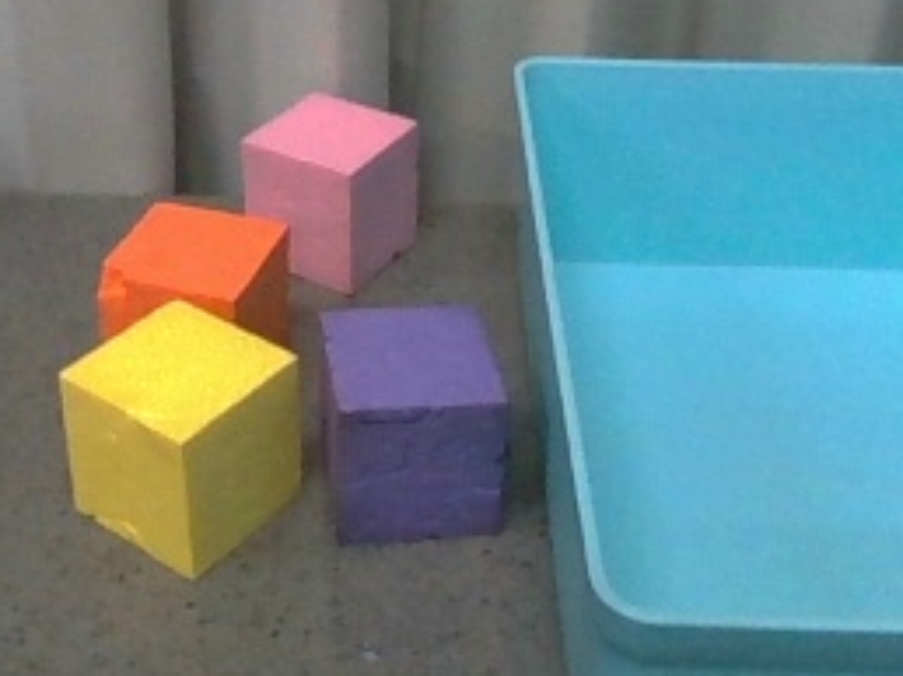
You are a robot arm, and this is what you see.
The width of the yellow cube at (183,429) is 9.3cm.
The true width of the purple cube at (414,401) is 6.2cm.
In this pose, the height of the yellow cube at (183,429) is 6.5cm.
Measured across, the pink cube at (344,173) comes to 7.8cm.
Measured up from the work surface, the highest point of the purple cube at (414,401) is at 6.3cm.
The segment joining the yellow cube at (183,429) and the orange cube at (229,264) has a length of 9.9cm.
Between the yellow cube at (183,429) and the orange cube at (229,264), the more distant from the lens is the orange cube.
